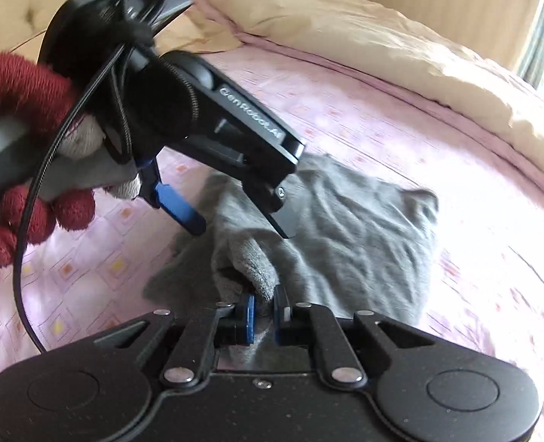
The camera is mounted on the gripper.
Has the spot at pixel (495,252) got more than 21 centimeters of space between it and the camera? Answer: yes
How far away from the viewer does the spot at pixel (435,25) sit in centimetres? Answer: about 140 centimeters
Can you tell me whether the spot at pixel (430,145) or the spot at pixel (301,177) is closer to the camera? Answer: the spot at pixel (301,177)
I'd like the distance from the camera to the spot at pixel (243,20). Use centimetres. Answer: about 60 centimeters
